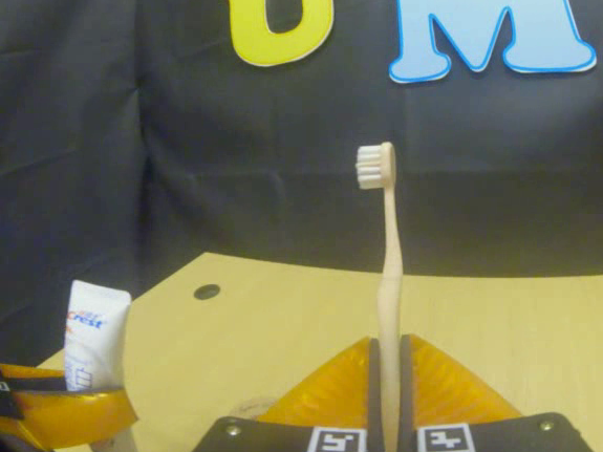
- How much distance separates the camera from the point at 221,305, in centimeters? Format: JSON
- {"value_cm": 55.1}
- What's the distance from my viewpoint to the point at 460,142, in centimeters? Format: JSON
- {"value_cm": 49.5}
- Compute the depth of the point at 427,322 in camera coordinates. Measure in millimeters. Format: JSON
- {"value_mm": 415}
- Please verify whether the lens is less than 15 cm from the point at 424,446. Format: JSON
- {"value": true}
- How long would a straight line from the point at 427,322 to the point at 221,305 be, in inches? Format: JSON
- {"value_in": 13.1}
